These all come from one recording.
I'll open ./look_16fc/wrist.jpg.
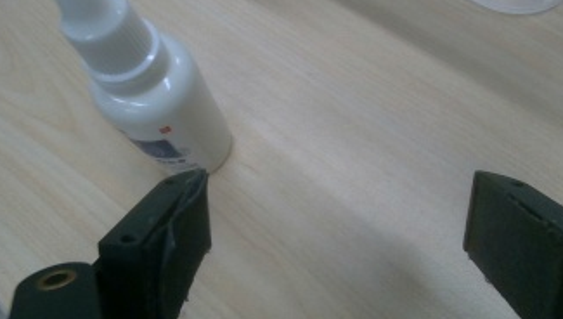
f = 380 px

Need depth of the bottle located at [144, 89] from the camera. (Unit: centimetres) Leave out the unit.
9.9
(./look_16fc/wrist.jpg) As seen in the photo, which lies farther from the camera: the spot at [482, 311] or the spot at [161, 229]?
spot at [482, 311]
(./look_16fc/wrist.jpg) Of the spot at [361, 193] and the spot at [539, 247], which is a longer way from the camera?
spot at [361, 193]
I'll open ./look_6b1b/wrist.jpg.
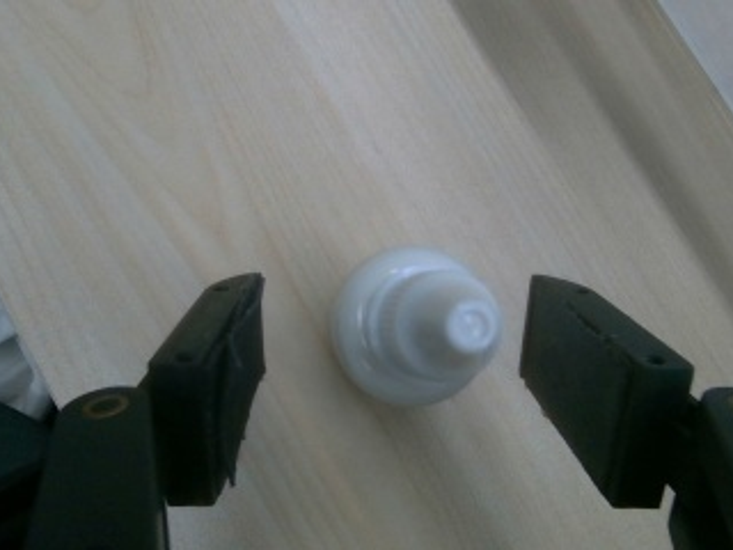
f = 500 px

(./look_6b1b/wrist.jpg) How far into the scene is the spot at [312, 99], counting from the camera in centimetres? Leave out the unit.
14.6
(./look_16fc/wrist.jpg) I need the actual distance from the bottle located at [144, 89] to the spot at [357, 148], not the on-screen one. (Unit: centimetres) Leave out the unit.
8.2
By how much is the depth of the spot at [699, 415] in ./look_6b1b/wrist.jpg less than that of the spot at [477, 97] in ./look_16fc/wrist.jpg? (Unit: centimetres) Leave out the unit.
8.1
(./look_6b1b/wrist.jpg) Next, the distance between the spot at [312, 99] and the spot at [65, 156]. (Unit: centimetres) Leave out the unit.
7.2
